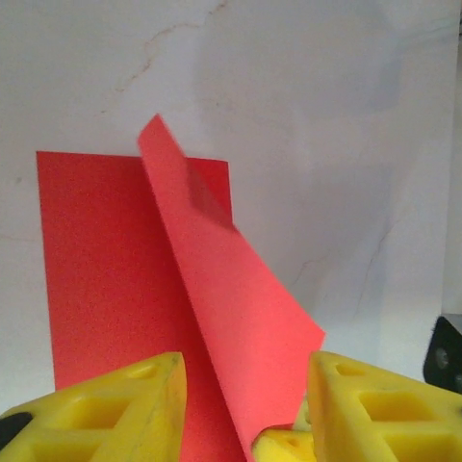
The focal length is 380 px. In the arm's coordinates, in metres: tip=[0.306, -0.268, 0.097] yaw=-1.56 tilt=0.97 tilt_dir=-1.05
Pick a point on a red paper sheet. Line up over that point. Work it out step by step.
Red paper sheet: at (105, 269)
Spot straight below the gripper: (81, 319)
Offset right in the image ≈ 0.010 m
Offset up in the image ≈ 0.019 m
Image right, in the arm's axes = (cos(yaw), sin(yaw)) = (cos(-1.56), sin(-1.56)) = (0.011, -1.000)
Image up, in the arm's axes = (-sin(yaw), cos(yaw)) = (1.000, 0.011)
Move = offset right × image right + offset up × image up = 0.010 × (0.011, -1.000) + 0.019 × (1.000, 0.011) = (0.019, -0.010) m
New position = tip + move = (0.306, -0.268) + (0.019, -0.010) = (0.325, -0.278) m
Distance to move = √(0.019² + (-0.010)²) = 0.021 m
Already lined up (within 0.02 m)? 0.021 ≥ 0.02, so no
